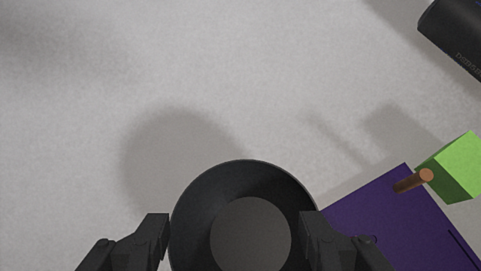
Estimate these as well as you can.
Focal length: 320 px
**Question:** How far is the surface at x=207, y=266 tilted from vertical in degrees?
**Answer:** 36

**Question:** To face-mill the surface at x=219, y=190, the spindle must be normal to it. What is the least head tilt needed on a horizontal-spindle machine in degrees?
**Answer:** 29

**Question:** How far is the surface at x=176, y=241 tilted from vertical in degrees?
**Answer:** 8

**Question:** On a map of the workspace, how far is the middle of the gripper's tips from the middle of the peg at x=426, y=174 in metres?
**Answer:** 0.132

